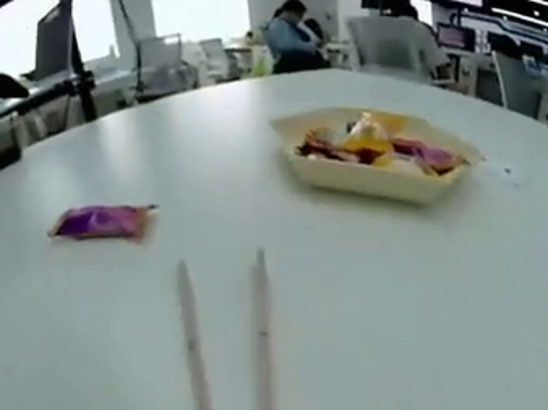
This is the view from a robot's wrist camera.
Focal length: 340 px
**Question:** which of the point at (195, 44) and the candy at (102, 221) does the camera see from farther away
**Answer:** That would be the point at (195, 44).

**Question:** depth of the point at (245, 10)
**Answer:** Around 506.0 centimetres.

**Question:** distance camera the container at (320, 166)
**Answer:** Somewhere near 25.9 centimetres.

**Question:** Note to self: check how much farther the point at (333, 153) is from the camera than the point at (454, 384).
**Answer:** I'd say 19.0 centimetres.

